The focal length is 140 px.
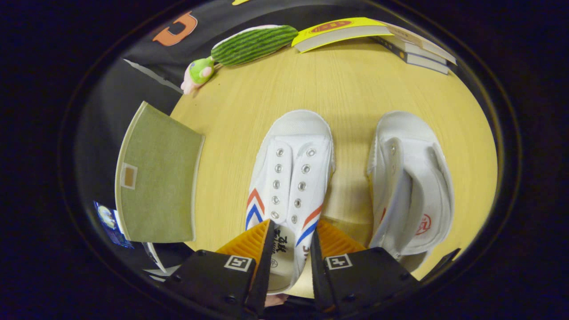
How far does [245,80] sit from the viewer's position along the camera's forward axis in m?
0.32

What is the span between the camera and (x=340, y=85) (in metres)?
0.21

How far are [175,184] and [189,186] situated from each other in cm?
3.6

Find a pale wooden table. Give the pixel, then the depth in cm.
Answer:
(355, 89), 19.4 cm

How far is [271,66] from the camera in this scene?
0.991 ft

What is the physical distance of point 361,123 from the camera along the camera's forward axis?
0.572ft

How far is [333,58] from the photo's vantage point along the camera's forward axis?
0.24 meters

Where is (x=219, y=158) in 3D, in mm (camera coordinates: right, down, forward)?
(-126, -8, 240)

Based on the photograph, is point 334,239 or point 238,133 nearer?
point 334,239

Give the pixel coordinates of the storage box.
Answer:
(155,177)

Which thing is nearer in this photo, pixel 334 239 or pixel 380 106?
pixel 334 239

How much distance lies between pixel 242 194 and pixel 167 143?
183 mm

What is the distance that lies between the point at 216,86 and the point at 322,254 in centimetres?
54.6

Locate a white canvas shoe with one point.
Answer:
[291, 177]

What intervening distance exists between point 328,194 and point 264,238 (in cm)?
9.4

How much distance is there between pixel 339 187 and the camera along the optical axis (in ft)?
0.52

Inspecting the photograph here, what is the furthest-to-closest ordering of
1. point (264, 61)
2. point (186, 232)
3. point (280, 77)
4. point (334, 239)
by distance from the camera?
point (264, 61) → point (280, 77) → point (186, 232) → point (334, 239)

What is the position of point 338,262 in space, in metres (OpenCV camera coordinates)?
(0.029, 0.066, 0.058)

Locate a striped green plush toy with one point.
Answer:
(249, 46)

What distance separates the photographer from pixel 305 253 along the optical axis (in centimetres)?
10.1

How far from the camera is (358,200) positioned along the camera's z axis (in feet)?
0.48
